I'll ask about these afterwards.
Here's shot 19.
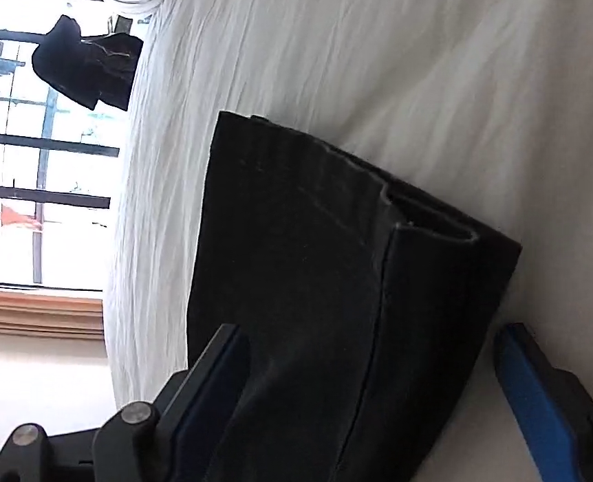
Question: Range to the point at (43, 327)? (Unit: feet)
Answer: 8.9 feet

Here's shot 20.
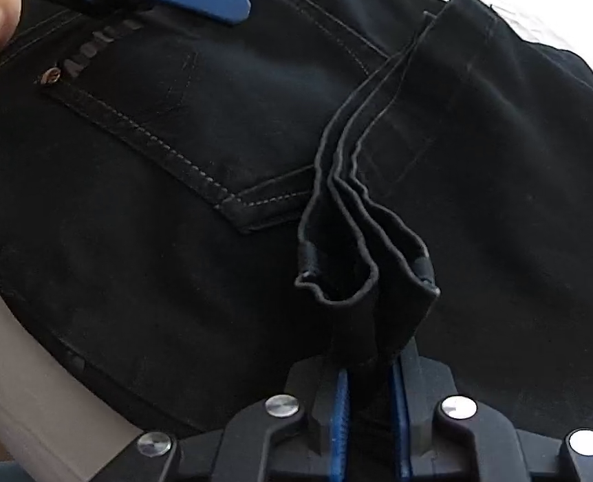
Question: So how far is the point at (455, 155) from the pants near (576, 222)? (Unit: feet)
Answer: 0.2 feet

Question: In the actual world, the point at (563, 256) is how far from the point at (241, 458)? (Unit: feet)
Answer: 0.5 feet

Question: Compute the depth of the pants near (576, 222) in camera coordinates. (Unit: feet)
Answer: 0.5 feet

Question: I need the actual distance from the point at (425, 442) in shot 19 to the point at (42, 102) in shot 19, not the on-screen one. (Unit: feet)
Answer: 11.0 feet

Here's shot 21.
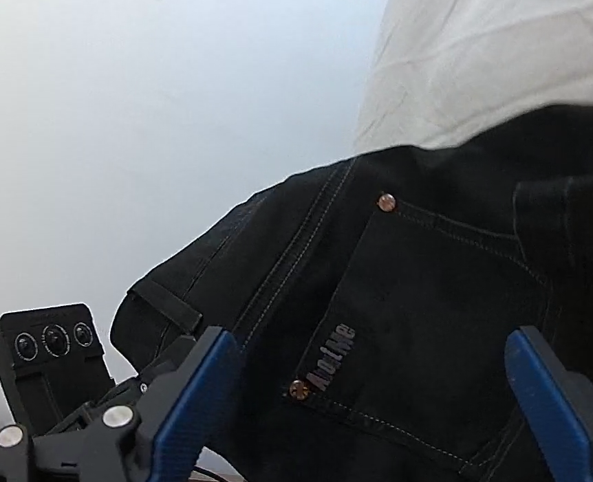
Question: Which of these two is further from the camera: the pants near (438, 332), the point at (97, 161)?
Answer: the point at (97, 161)

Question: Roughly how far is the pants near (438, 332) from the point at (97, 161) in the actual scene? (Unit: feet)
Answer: 3.6 feet

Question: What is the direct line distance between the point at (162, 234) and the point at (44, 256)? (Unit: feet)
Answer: 1.2 feet

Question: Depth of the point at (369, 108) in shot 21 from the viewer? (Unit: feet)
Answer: 1.2 feet

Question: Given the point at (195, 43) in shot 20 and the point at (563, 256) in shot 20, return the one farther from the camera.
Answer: the point at (195, 43) in shot 20

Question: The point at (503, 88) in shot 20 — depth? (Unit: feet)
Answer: 0.6 feet

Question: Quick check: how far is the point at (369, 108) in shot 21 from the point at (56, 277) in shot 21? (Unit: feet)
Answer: 3.5 feet

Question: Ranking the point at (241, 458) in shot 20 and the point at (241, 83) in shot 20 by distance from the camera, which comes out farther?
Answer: the point at (241, 83) in shot 20

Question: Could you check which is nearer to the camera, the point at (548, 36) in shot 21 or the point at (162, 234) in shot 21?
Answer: the point at (548, 36) in shot 21

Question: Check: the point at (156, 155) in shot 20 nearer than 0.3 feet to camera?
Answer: nope

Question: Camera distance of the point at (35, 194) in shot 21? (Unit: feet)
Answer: 3.3 feet

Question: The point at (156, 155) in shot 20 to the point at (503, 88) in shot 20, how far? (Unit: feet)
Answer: 0.5 feet

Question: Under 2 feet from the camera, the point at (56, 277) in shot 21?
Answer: nope

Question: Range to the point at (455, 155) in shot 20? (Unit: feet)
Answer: 0.6 feet

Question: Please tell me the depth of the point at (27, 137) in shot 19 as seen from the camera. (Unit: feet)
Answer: 8.6 feet

